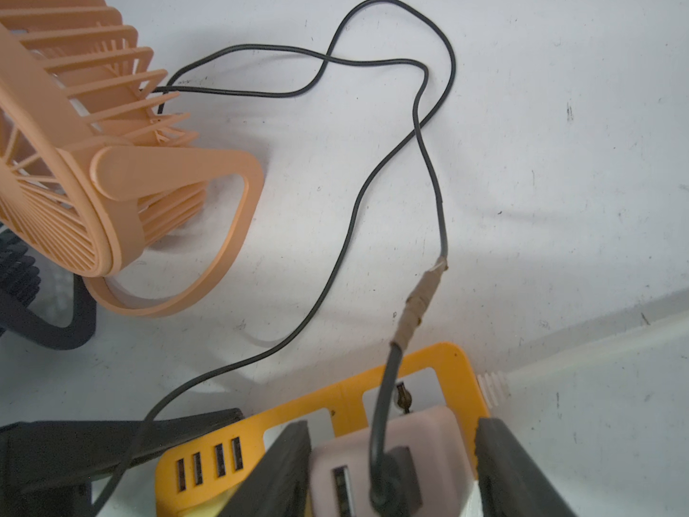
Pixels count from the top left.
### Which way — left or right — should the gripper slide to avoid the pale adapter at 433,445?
left

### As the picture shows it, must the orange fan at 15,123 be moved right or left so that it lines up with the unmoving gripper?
right

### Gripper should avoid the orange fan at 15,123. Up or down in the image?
down

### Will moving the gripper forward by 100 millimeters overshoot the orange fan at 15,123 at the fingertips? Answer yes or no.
yes

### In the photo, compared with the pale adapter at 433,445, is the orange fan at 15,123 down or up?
up

